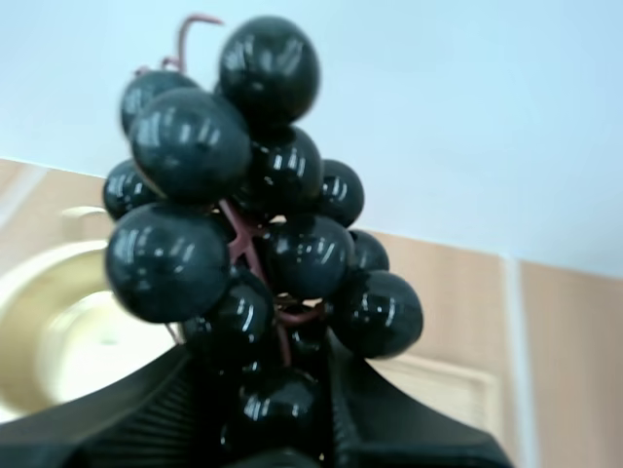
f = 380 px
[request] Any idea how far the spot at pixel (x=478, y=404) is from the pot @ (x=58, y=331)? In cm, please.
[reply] 37.5 cm
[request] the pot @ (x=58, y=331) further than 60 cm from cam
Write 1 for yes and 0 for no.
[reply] 0
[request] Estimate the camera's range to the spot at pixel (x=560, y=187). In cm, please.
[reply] 34.4 cm
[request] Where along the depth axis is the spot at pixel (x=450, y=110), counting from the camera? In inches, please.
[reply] 12.0 in
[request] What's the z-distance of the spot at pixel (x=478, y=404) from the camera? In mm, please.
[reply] 347 mm
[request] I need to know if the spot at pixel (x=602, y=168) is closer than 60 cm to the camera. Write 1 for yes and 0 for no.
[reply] 1
